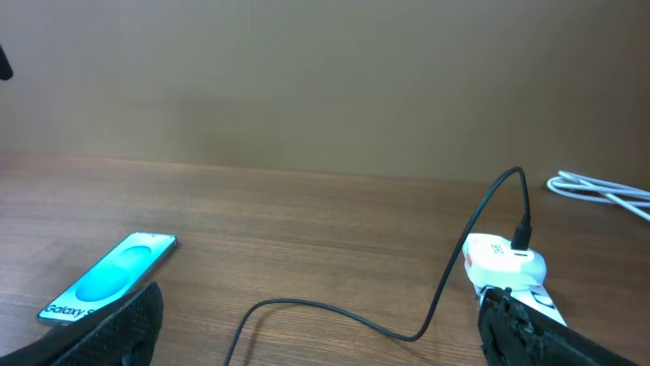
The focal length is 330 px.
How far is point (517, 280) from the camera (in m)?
0.314
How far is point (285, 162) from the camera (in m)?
0.655
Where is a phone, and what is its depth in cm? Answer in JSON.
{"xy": [134, 257], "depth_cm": 39.1}
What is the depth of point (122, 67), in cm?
62.0
